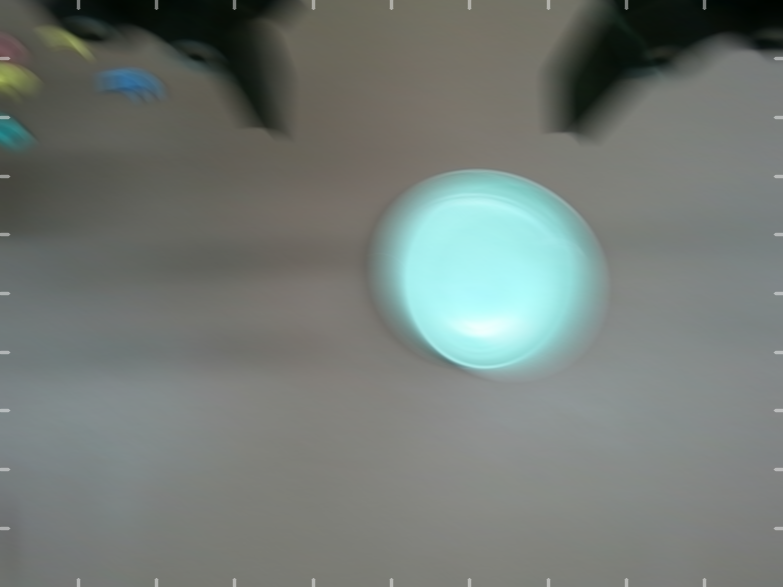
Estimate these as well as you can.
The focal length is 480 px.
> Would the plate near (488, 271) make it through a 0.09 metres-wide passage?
No
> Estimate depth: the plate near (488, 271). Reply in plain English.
Judging by eye, the plate near (488, 271) is 0.48 metres from the camera.
